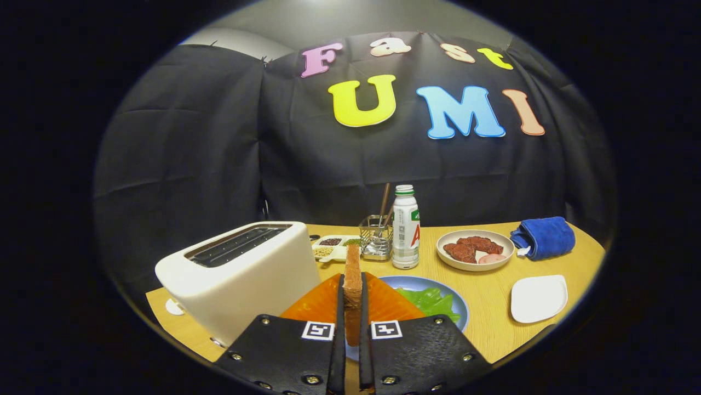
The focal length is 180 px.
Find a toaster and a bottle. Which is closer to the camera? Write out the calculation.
Toaster: at (237, 277), depth ≈ 11.4 cm
Bottle: at (407, 224), depth ≈ 34.1 cm
Depths: 11.4 < 34.1
Closer to the camera: toaster
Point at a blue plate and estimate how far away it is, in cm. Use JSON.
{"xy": [412, 283], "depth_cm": 27.6}
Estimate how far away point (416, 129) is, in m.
0.608
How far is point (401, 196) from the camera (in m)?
0.345
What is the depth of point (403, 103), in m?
0.599
